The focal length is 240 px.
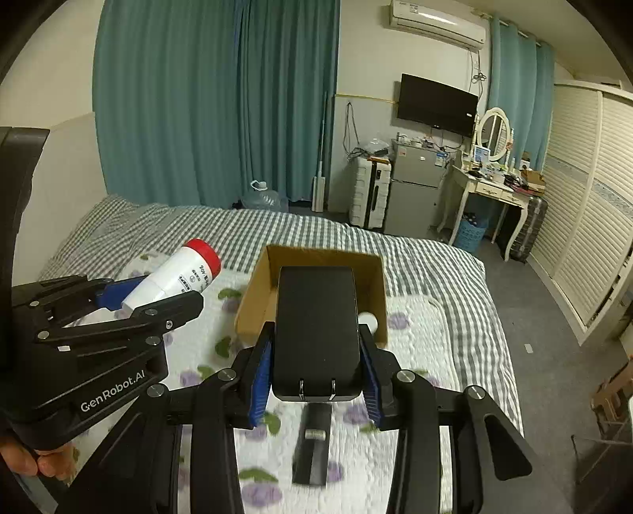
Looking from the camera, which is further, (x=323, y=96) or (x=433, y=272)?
(x=323, y=96)

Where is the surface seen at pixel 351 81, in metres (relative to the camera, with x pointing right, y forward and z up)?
(0.315, 1.692, 1.625)

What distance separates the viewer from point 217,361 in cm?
38.5

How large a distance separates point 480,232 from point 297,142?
187.9cm

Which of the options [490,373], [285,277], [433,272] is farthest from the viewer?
[433,272]

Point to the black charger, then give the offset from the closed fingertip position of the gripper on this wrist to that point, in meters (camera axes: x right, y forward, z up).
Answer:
(317, 331), offset (-0.001, -0.029, 0.009)

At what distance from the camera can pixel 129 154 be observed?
93.8cm

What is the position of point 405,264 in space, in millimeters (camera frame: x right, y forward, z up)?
(229, 594, 2)

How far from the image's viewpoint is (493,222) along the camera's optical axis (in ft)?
6.60

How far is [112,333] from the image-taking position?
0.237 feet

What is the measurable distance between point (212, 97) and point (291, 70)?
30.30 inches

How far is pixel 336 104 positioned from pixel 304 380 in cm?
230.3

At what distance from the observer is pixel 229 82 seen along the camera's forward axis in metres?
1.65

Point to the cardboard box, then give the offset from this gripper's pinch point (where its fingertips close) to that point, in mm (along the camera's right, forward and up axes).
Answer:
[301,257], offset (-28, 328, 52)

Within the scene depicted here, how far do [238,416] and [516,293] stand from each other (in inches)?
85.85

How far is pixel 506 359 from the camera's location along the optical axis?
13.46 inches

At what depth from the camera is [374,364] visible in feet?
0.28

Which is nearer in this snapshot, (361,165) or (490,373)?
(490,373)

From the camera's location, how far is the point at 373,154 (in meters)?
1.74
